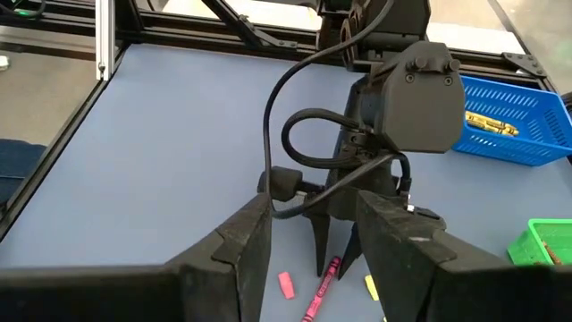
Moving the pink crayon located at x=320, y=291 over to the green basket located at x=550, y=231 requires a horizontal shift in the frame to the right.
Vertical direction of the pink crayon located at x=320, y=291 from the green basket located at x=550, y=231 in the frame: down
